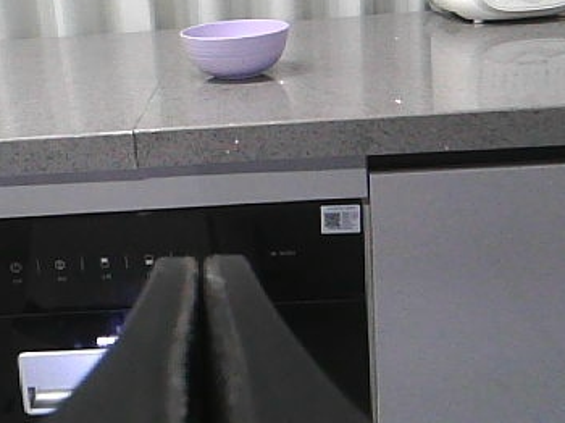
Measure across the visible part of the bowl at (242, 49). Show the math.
Actual size ~ 11.4 cm
Edge pixels: (186, 49), (283, 49)
Size in pixels = 283 - 186 = 97 px
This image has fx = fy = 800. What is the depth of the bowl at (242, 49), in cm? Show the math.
Depth = focal length * actual size / size in pixels = 800 * 11.4 / 97 = 94.0 cm
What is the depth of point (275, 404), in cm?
7.8
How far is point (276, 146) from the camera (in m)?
0.770
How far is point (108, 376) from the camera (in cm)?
8.3
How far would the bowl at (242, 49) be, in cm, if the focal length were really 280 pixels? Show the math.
Depth = focal length * actual size / size in pixels = 280 * 11.4 / 97 = 32.9 cm
